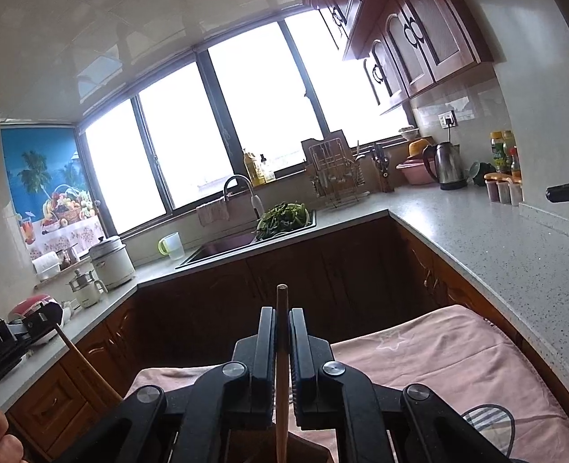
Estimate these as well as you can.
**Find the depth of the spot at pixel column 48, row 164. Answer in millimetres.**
approximately 1538 mm

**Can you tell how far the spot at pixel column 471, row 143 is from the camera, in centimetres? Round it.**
approximately 109 cm

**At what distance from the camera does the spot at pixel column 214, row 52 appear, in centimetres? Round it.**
approximately 177 cm

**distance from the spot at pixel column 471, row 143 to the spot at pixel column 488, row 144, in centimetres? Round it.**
approximately 15 cm

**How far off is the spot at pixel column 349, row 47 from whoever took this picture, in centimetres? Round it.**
approximately 133 cm

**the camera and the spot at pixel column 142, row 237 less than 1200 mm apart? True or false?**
false

